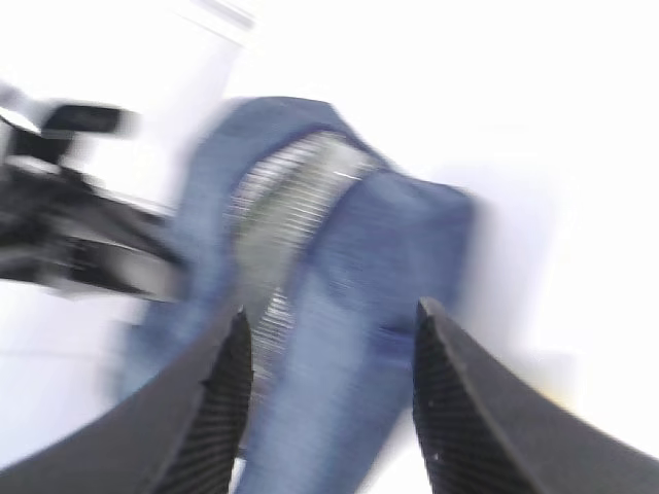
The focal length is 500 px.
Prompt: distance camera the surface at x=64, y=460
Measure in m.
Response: Looks like 0.063 m.

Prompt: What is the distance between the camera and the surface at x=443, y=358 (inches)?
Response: Close to 3.7 in.

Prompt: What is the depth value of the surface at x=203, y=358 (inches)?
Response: Looks like 3.6 in.

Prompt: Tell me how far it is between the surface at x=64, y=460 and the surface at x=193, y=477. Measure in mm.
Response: Somewhere around 20 mm.

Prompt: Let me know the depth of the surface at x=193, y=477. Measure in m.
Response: Somewhere near 0.076 m.

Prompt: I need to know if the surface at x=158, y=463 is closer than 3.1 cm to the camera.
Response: Nope

